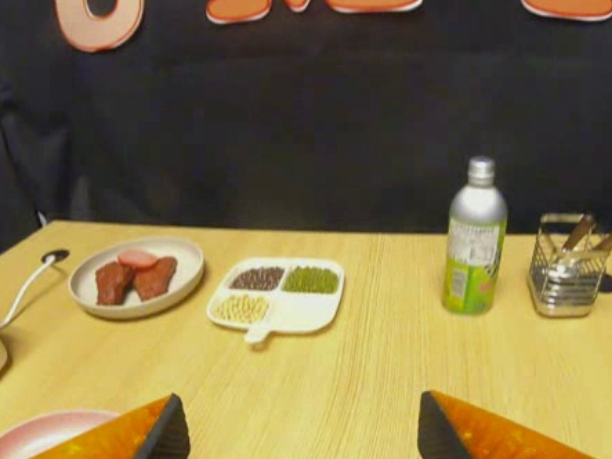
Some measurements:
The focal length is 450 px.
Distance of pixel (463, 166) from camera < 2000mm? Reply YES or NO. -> YES
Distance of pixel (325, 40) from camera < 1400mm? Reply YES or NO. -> YES
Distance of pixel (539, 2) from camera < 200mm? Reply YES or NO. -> NO
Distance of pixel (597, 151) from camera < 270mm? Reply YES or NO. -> NO
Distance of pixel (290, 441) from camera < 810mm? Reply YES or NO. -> YES
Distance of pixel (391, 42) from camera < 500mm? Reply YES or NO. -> NO
